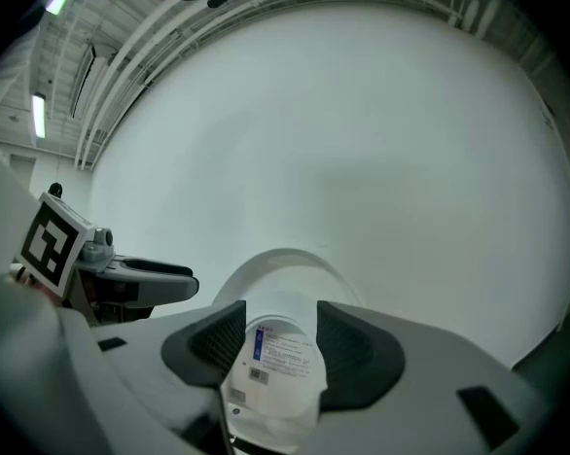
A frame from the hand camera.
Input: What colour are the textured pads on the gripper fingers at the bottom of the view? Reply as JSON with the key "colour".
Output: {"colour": "black"}
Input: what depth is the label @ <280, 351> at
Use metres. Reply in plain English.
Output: The camera is 0.260 m from the label @ <280, 351>.
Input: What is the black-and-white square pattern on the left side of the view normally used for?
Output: It is normally used as a visual marker that a camera can detect to work out position and orientation.
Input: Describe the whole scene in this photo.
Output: A wide-angle view looks out over two gripper fingers with dark, textured pads, with a pale round item bearing printed text near them. Behind is a large, plain white surface, and another gripper with a square patterned marker is on the left. Pipes and lights can be seen along the ceiling at the upper left.
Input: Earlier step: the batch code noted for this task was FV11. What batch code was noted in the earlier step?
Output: The batch code noted was FV11.
